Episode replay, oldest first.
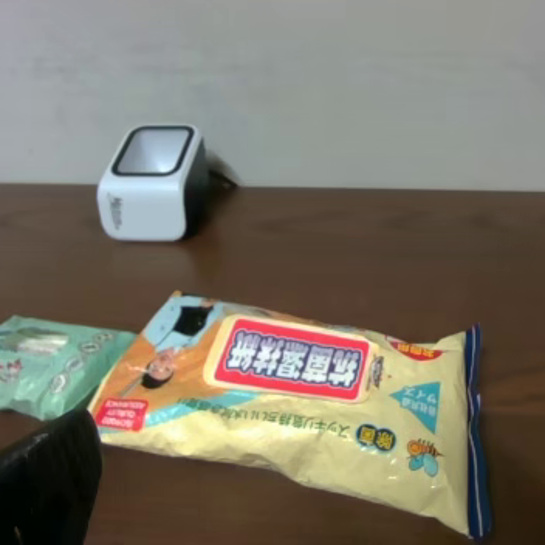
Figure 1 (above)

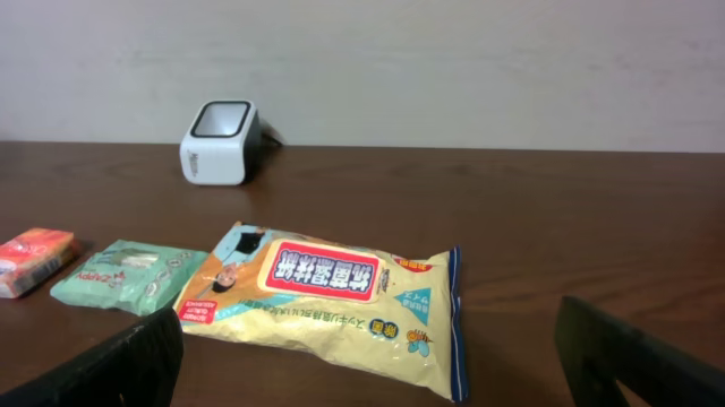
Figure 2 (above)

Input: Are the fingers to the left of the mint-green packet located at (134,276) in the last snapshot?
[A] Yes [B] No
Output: B
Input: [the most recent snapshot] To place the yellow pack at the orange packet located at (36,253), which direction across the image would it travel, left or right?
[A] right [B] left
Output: B
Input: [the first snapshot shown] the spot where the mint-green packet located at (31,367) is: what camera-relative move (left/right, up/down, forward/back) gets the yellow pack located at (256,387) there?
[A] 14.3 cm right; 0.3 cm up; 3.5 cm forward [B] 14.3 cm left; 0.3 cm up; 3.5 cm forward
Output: B
